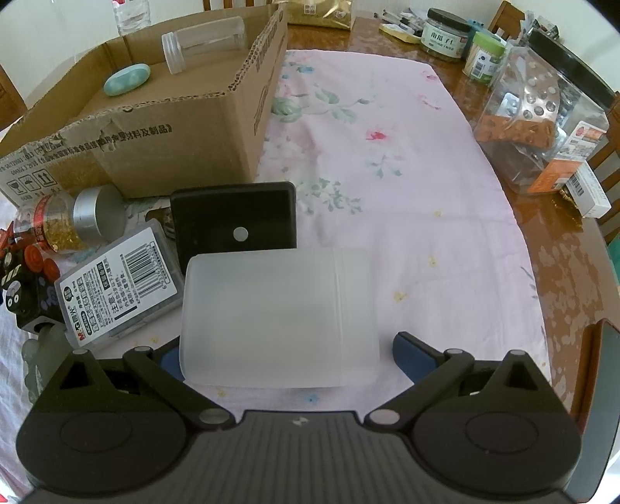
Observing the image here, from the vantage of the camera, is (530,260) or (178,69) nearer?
(530,260)

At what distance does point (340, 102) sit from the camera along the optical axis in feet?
0.781

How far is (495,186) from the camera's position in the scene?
202 millimetres

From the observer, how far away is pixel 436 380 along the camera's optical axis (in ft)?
0.227

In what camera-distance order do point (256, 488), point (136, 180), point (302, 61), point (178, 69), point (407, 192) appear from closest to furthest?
1. point (256, 488)
2. point (136, 180)
3. point (407, 192)
4. point (178, 69)
5. point (302, 61)

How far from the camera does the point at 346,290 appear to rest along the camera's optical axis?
4.64 inches

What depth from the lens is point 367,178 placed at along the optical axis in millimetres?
197

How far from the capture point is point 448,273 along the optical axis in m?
0.167

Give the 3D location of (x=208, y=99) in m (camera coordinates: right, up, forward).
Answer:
(-0.042, 0.077, 0.112)

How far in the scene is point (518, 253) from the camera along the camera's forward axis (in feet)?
0.573

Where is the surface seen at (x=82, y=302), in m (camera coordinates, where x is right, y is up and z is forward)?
(-0.132, -0.022, 0.138)

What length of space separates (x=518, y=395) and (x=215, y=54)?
362 millimetres

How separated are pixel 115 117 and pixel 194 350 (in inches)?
4.89

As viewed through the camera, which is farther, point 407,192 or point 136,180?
point 407,192

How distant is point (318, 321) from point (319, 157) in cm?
13.8

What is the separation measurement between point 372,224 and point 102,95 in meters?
0.351

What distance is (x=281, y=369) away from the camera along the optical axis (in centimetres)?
10.7

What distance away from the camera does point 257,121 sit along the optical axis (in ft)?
0.542

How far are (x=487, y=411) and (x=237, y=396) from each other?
11.8 cm

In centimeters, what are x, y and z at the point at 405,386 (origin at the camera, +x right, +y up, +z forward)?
(5.7, -6.5, 13.8)

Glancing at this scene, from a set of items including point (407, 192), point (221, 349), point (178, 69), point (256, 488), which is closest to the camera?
point (256, 488)

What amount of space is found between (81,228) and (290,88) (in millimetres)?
225

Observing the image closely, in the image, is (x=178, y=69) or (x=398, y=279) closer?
(x=398, y=279)
